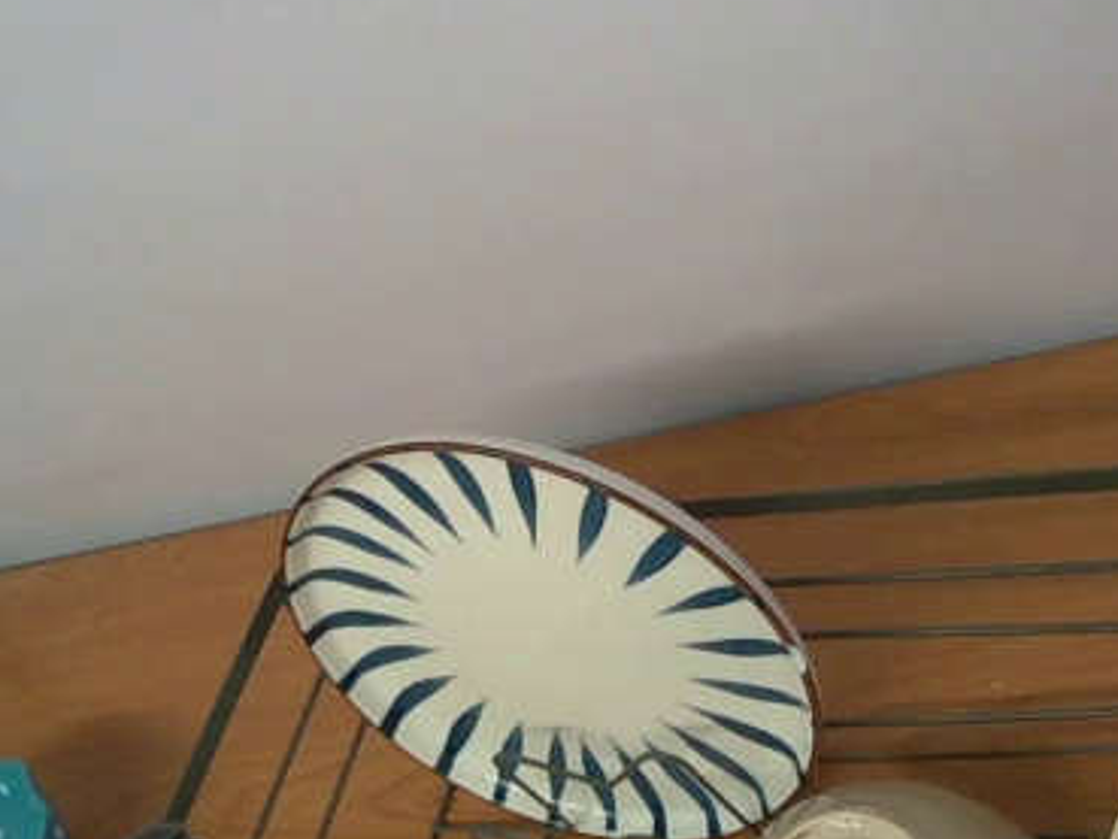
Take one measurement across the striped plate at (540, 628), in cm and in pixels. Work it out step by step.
Physical size ≈ 19.7 cm
Edges: (296, 509), (808, 765)
Apparent size = √((808 − 296)² + (765 − 509)²) = 572 px
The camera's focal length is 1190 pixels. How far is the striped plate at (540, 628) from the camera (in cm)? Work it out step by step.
Distance = focal length × physical size / apparent size = 1190 × 19.7 / 572 = 41.0 cm
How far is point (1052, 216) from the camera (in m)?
0.482
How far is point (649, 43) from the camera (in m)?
0.454
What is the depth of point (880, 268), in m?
0.518
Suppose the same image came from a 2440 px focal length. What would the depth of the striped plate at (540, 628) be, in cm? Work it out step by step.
Distance = focal length × physical size / apparent size = 2440 × 19.7 / 572 = 84.0 cm
